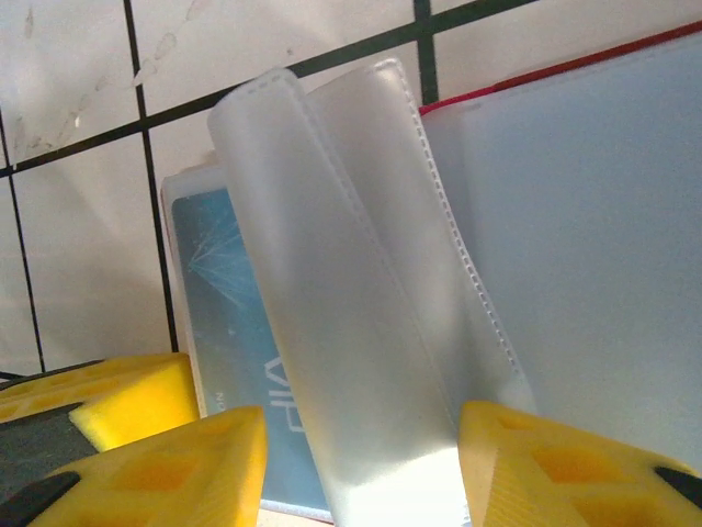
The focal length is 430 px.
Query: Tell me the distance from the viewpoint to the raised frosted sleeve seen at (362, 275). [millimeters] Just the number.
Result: 87
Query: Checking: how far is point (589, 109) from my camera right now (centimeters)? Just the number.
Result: 7.3
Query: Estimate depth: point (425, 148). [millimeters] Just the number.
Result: 85
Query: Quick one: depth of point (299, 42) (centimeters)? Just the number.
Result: 11.1
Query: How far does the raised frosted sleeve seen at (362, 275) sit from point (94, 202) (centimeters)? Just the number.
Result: 13.0
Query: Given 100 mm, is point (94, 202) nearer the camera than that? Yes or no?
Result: No
